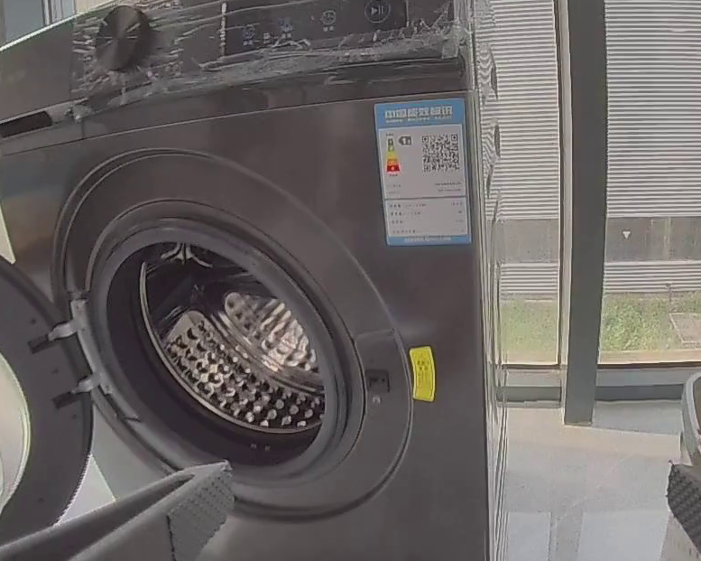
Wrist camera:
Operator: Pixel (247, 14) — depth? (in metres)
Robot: About 0.328 m.
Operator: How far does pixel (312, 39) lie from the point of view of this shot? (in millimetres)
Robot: Its depth is about 315 mm.
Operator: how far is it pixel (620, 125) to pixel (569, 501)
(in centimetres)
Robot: They're about 75.0 cm apart.
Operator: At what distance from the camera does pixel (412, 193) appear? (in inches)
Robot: I'd say 13.6 in.
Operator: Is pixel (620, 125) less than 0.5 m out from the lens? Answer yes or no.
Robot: No.
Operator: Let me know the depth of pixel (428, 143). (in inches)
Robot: It's about 12.8 in away.
